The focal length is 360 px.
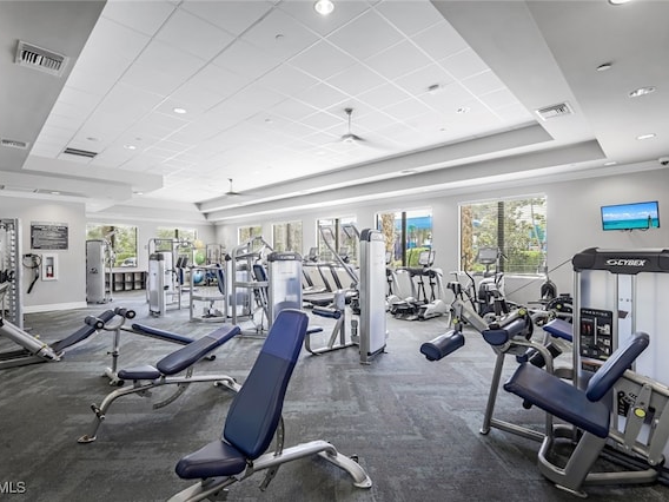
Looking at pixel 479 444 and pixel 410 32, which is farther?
pixel 410 32

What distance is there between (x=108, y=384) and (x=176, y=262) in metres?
5.89

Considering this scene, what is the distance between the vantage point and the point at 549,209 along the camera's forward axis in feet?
23.1

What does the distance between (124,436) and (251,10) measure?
11.0ft

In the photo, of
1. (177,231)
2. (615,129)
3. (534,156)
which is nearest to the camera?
(615,129)

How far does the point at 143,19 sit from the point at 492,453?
13.7 ft

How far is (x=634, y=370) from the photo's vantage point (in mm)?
2316

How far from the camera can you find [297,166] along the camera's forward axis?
7.96m

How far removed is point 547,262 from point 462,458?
5.90 metres

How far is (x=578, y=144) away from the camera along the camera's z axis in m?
5.78

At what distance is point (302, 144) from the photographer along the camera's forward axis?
20.7ft

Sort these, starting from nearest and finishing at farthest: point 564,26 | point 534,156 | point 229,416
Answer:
point 229,416 < point 564,26 < point 534,156

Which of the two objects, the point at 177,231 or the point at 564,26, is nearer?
the point at 564,26

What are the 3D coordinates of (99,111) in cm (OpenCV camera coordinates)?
(-312, -185, 465)

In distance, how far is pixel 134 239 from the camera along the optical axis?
42.2 ft

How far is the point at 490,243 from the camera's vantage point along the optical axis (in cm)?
802

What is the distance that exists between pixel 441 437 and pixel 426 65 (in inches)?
135

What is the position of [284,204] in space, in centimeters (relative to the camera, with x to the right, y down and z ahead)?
(-156, -144, 1103)

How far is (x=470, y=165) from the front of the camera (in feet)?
23.1

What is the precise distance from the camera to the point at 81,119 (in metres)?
4.90

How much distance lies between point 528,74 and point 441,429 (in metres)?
3.11

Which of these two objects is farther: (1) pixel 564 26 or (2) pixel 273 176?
(2) pixel 273 176

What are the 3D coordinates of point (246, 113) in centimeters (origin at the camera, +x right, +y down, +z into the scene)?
(-122, -189, 491)
